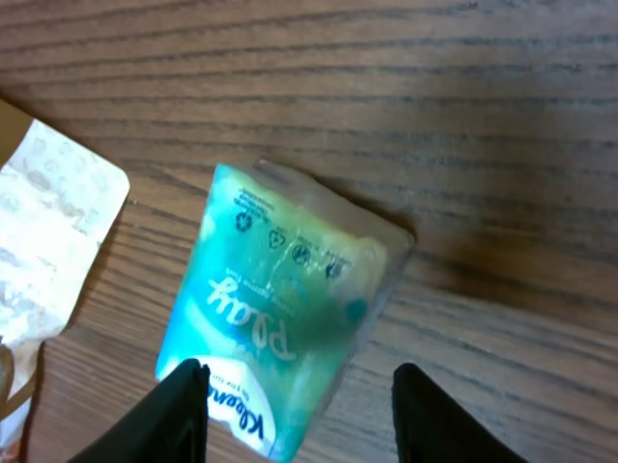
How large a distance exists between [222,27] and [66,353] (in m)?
0.153

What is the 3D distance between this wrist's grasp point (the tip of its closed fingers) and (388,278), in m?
0.032

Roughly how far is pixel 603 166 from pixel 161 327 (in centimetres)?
15.0

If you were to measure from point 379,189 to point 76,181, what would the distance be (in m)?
0.110

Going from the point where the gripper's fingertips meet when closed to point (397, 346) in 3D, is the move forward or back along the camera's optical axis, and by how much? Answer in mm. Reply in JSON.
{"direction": "forward", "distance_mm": 31}

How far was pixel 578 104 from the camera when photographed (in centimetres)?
9.6

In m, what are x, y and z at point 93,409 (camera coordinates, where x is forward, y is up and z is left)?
(0.185, -0.080, 0.096)

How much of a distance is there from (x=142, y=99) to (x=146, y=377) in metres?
0.108

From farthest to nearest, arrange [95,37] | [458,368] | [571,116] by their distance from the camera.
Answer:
1. [95,37]
2. [458,368]
3. [571,116]

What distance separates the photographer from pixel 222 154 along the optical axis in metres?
0.134

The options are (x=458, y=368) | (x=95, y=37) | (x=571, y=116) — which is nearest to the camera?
(x=571, y=116)

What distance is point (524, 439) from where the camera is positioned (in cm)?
11.7

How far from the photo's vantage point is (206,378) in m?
0.097

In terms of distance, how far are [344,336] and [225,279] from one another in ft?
0.107

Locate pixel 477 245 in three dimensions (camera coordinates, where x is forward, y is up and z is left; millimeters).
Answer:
(111, -4, -45)

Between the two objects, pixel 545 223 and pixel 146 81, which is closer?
pixel 545 223

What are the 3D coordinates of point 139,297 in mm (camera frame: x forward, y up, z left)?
(161, -26, 65)

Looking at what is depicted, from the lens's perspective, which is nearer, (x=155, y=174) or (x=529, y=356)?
(x=529, y=356)

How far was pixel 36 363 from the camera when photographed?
18.8 centimetres

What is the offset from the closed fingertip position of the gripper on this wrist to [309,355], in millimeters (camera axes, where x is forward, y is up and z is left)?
(7, 4, 0)

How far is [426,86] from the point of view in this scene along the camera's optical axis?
0.353 ft

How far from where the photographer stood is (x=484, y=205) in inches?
4.27

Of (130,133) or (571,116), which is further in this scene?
(130,133)

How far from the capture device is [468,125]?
0.348 ft

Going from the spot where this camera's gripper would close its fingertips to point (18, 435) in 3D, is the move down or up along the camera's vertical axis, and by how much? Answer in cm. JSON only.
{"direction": "down", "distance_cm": 6.5}

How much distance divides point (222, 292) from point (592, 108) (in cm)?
9.9

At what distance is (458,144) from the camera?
10.8cm
